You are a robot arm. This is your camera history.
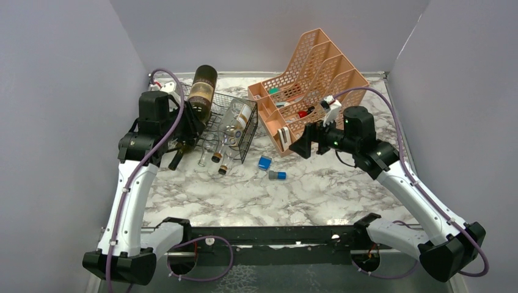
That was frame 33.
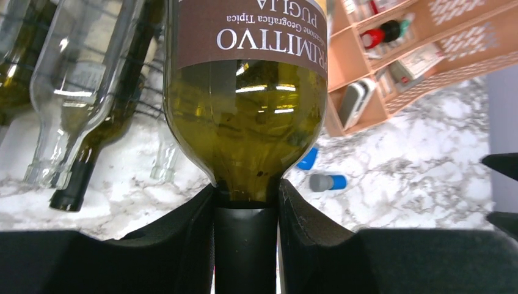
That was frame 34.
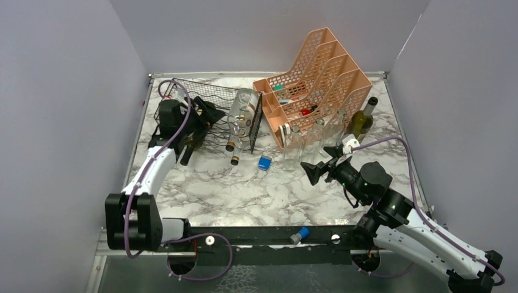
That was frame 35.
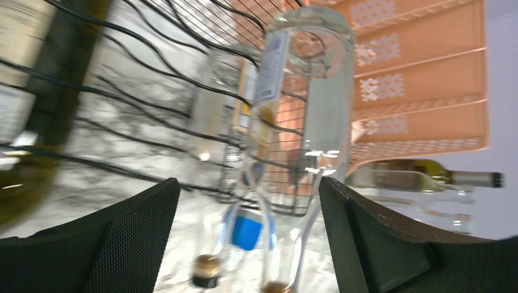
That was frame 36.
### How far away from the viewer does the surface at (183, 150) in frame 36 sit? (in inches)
About 12.6 inches

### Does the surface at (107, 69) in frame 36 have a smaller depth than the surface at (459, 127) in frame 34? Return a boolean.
True

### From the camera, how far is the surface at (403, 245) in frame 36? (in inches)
About 2.6 inches

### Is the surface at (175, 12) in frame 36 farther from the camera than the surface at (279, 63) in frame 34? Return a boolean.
True

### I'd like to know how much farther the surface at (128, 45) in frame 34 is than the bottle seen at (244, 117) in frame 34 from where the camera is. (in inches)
About 8.3 inches

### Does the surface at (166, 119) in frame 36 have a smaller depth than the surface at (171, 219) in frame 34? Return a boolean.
False

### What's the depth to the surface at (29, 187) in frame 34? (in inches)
About 12.9 inches

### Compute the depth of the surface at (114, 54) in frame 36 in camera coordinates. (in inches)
About 10.4 inches

